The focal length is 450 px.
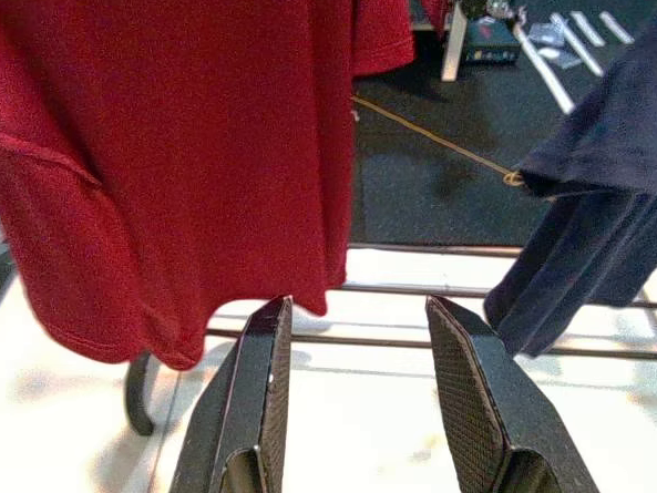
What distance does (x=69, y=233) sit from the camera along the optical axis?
1.080 feet

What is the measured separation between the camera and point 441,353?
3.96 inches

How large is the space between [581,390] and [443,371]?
90.3 centimetres

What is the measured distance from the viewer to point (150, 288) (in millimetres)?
431

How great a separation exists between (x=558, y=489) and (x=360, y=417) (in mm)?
790

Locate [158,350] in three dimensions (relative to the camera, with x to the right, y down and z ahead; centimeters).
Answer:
(-19.2, 11.8, 51.0)

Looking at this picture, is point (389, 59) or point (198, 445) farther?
point (389, 59)

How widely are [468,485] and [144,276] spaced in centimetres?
38.9

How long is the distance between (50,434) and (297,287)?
0.569m

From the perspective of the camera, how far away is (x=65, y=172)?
0.308m

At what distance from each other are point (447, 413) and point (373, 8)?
0.395 m

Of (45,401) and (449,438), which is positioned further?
(45,401)

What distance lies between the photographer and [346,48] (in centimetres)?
39.9

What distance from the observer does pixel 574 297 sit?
54.8 cm

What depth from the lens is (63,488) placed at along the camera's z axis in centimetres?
72.8

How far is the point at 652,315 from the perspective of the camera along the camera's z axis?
0.951m

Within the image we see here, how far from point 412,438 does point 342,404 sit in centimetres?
13.4

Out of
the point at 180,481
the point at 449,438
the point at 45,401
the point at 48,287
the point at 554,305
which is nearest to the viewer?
the point at 180,481

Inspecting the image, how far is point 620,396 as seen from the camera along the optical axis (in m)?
0.840

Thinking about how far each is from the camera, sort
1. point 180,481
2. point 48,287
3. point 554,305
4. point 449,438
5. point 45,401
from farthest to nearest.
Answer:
1. point 45,401
2. point 554,305
3. point 48,287
4. point 449,438
5. point 180,481

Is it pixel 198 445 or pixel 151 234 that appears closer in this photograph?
pixel 198 445

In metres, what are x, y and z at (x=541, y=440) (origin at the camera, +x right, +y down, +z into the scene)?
(0.032, 0.030, 0.069)

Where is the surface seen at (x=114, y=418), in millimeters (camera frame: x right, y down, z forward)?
(-383, 308, 802)
